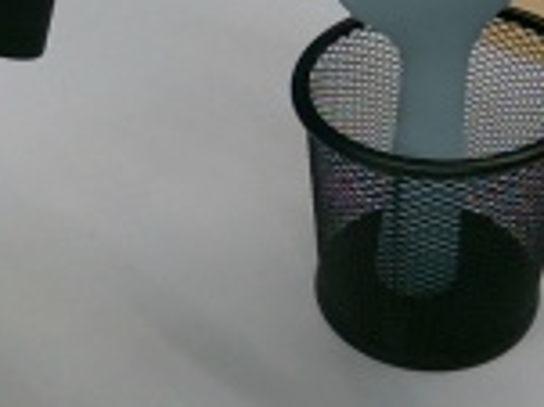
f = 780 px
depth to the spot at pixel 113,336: 11.9 in
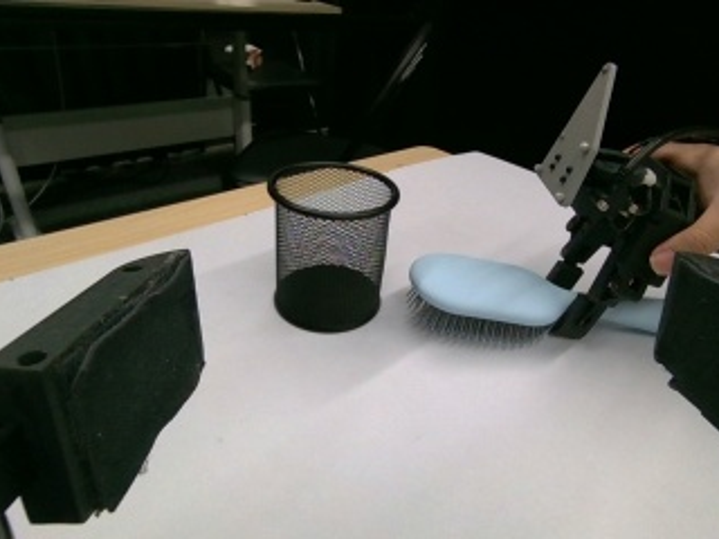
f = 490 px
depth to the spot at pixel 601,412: 12.1 in
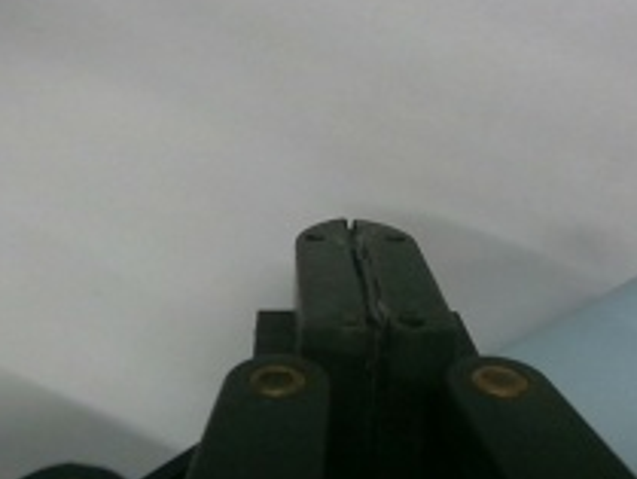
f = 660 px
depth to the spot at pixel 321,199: 5.0 in
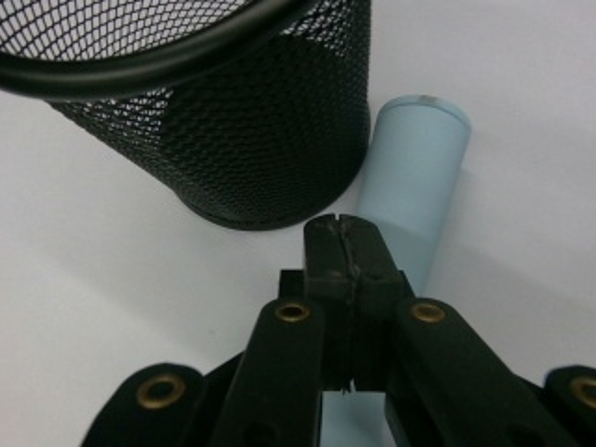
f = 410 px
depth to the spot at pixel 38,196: 6.6 in
